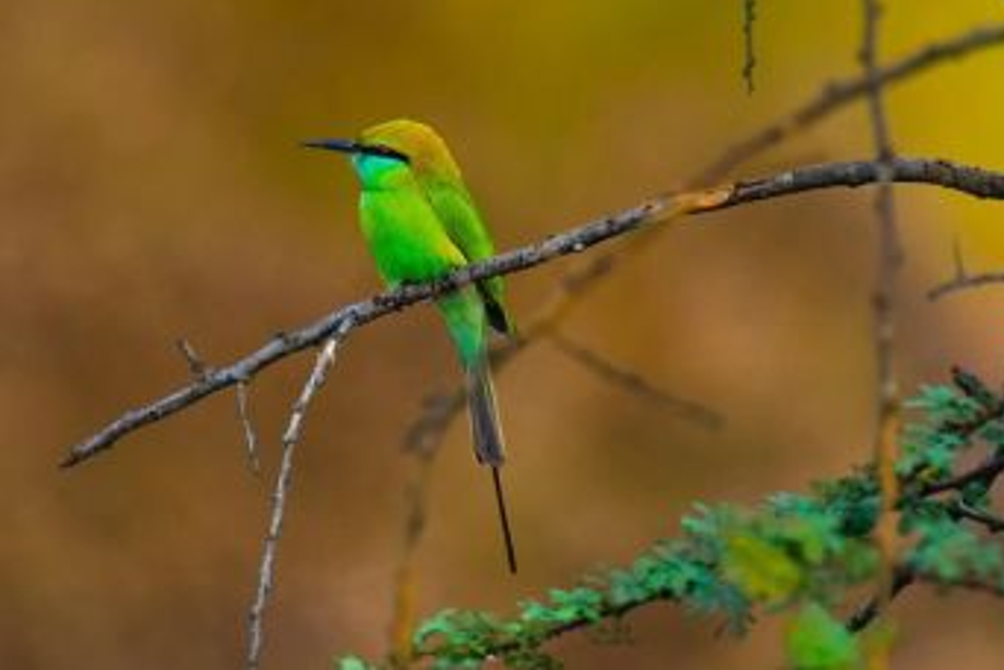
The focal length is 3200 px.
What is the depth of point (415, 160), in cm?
143.6
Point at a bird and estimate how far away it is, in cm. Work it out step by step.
Pixel: (430, 248)
Opposite edges: (383, 124), (512, 571)
Apparent size = sqrt((512 - 383)^2 + (571 - 124)^2) = 465 px
Actual size ≈ 20.8 cm
Depth = focal length * actual size / apparent size = 3200 * 20.8 / 465 = 143.1 cm
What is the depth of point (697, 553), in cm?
88.7
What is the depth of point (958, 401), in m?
0.908
